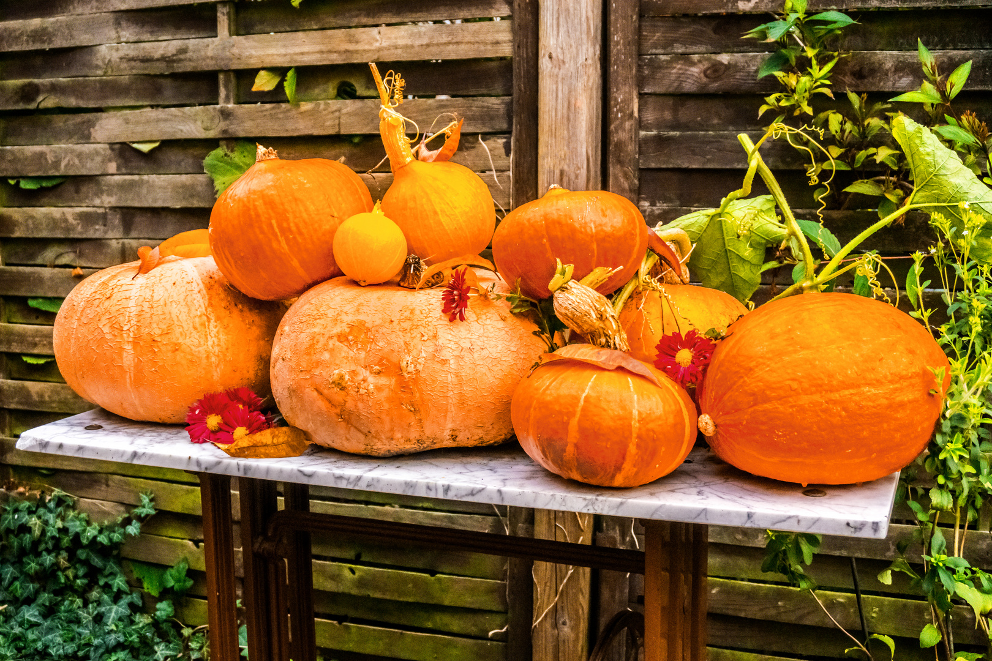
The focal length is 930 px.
**Estimate the camera's range to the pale cracked pumpkin at (399, 368).
Options: 32.0cm | 115.0cm | 49.0cm | 75.1cm**
115.0cm

**how big is the pale cracked pumpkin at (399, 368) lengthwise
Options: 114.2cm | 60.4cm | 215.7cm | 32.0cm**
32.0cm

